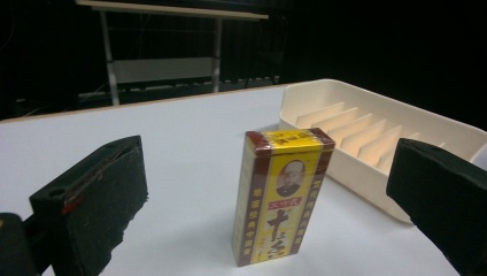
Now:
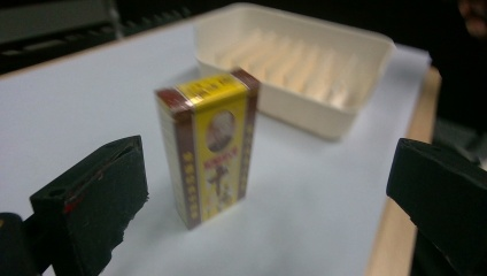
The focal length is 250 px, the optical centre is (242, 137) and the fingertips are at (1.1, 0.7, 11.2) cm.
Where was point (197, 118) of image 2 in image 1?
[274, 160]
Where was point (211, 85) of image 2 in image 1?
[292, 137]
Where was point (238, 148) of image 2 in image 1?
[302, 200]
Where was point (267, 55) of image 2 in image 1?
[346, 126]
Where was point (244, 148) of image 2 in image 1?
[307, 202]
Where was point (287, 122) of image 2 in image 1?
[356, 193]
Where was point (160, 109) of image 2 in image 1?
[245, 147]
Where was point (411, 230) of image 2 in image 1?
out of view
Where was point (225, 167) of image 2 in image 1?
[286, 214]
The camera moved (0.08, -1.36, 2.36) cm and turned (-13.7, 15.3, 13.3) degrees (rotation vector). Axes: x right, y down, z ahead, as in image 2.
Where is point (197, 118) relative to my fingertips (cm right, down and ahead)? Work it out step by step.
In image 1: (274, 160)
Lens distortion: small
With the camera's turn undone = (274, 160) rotated by (13.7, -15.3, -13.3) degrees = (205, 100)
Shift in y = 100 - 118 = -18 px
Pixels from centre = 100 - 137 = -37 px
Depth = (focal length × move down - pixels from centre × move ahead) / shift = (250 × (-1.36) - (-37) × 2.36) / (-18) = (-340 - (-87.32)) / (-18) = -252.68 / (-18) = 14.0 cm
Right of the camera = (x - centre x) × depth / focal length = (197 - 242) × 14.0 / 250 = -2.5 cm
Down from the camera = (y - centre y) × depth / focal length = (118 - 137) × 14.0 / 250 = -1.1 cm
Offset = (right, down, depth) - fingertips = (-2.5, -1.1, 14.0) - (1.1, 0.7, 11.2) = (-3.6, -1.8, 2.8) cm
Between the fingers? no
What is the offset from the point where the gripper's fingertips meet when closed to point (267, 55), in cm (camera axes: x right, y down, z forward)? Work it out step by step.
In image 1: (346, 126)
Lens distortion: small
With the camera's turn undone = (346, 126) rotated by (13.7, -15.3, -13.3) degrees = (265, 51)
Shift in y = 51 - 55 = -4 px, too small to triangulate
Depth by eye ≈ 33.4 cm
Right of the camera = (x - centre x) × depth / focal length = (267 - 242) × 33.4 / 250 = 3.3 cm
Down from the camera = (y - centre y) × depth / focal length = (55 - 137) × 33.4 / 250 = -11.0 cm
Offset = (right, down, depth) - fingertips = (3.3, -11.0, 33.4) - (1.1, 0.7, 11.2) = (2.2, -11.7, 22.2) cm
Between the fingers? no
